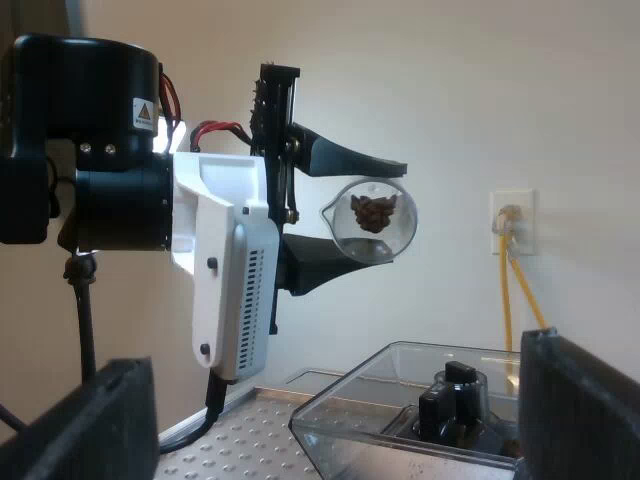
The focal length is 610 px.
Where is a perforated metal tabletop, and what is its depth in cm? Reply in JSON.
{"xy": [240, 440], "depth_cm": 45.9}
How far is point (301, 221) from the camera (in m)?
1.314
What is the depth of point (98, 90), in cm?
31.4
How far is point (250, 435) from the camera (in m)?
0.466
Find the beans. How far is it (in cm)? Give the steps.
Pixel: (372, 213)
Edges: (354, 214), (392, 214)
Size in pixels = 392 - 354 = 38 px
Real size ≈ 2.4 cm
Depth = focal length * real size / size in pixels = 610 * 2.4 / 38 = 38.5 cm
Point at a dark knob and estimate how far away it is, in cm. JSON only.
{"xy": [450, 395], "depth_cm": 37.1}
